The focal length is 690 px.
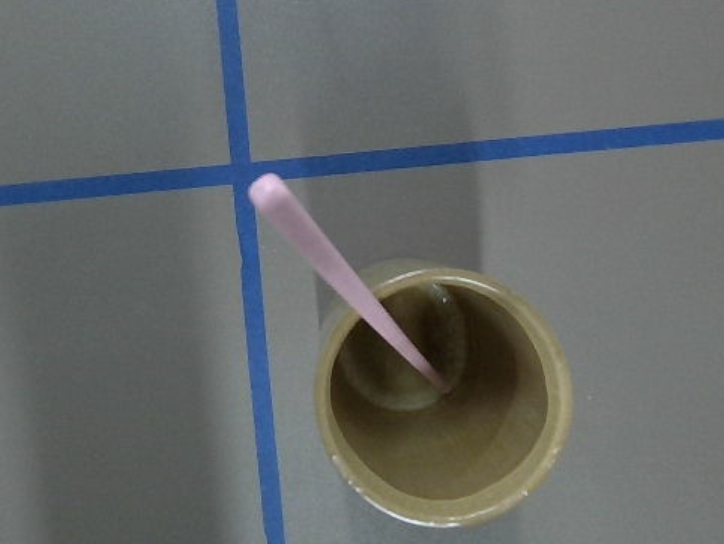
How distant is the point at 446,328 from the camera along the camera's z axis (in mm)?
339

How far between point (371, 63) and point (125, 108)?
0.402ft

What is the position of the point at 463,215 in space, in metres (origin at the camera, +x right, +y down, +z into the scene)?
(0.050, -0.028, 0.344)

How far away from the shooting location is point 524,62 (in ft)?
1.12

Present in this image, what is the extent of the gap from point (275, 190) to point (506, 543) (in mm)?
282

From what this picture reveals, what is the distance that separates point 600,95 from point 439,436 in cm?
18.3

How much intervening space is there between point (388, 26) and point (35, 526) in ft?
1.00

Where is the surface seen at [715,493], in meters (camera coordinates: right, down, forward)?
(0.177, 0.111, 0.360)

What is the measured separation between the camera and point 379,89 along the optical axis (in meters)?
0.34

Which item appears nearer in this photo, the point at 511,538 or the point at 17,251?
the point at 17,251

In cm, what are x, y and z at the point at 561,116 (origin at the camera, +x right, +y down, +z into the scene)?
(9.7, -7.6, 34.3)

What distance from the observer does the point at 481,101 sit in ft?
1.12

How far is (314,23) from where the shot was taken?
335mm

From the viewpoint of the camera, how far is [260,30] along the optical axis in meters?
0.33

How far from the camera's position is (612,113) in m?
0.34

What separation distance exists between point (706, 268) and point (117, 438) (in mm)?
304

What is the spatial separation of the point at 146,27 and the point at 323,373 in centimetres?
21.0

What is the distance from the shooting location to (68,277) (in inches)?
13.25

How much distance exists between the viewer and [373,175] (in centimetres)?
34.1
